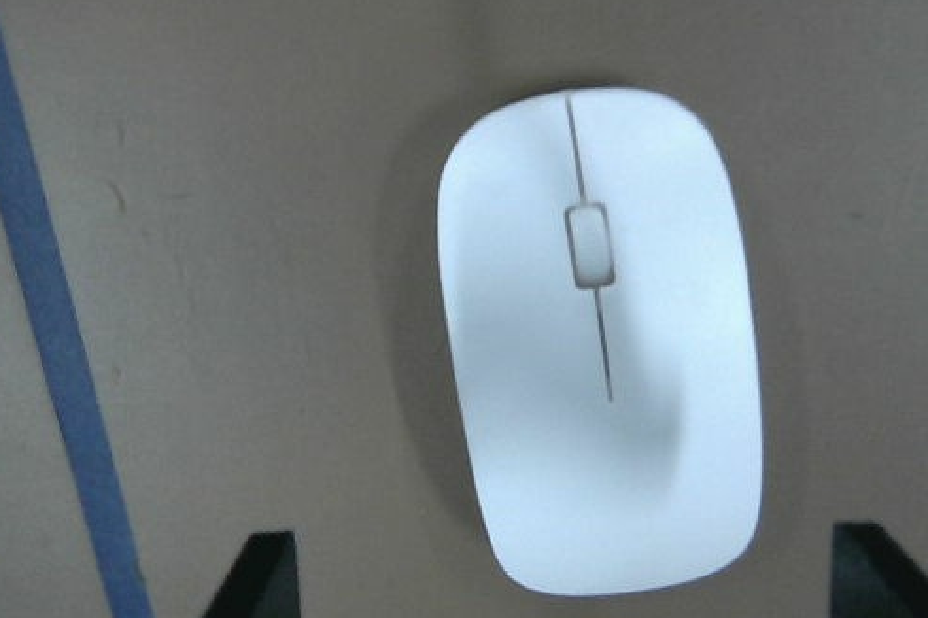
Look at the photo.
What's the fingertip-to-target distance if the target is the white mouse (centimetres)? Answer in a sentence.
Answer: The fingertips are 4.8 cm from the white mouse.
